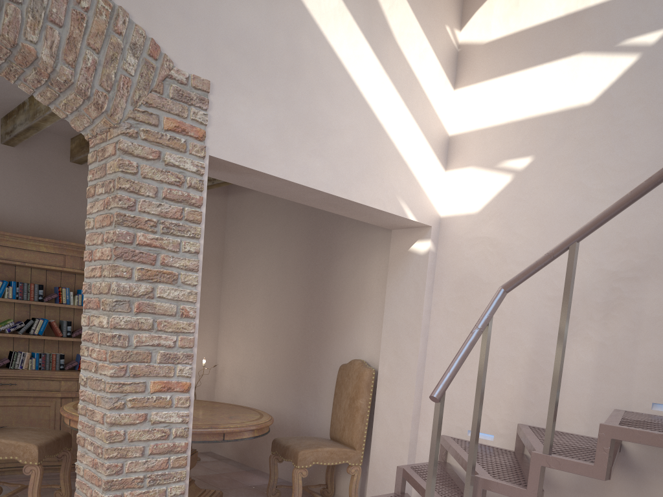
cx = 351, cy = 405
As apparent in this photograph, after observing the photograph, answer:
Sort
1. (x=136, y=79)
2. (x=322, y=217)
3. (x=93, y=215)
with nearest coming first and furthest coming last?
1. (x=136, y=79)
2. (x=93, y=215)
3. (x=322, y=217)

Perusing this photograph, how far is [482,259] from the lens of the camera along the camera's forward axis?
13.1 ft

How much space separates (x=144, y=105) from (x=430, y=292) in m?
2.28

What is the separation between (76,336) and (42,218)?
3.40 feet

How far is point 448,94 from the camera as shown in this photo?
161 inches

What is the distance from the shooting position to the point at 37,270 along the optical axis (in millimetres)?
5056

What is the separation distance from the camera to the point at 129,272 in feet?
8.97

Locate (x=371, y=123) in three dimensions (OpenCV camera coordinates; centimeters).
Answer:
(12, -175, 365)

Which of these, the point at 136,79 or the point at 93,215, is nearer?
the point at 136,79

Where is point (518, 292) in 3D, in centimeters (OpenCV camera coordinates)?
(108, -73, 379)

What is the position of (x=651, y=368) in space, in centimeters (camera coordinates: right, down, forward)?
(164, -20, 322)

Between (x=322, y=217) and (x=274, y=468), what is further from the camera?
(x=322, y=217)

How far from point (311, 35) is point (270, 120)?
57cm

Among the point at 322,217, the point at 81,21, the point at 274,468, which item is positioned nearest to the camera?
the point at 81,21

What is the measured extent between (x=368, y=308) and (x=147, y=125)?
7.81ft

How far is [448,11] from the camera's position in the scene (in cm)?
398

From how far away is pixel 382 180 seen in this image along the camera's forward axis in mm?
3786

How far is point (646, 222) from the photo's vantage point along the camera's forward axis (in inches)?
127

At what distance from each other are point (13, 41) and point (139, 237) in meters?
0.85

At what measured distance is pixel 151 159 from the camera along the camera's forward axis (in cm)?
273

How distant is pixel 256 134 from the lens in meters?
3.10

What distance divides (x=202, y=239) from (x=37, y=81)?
93cm
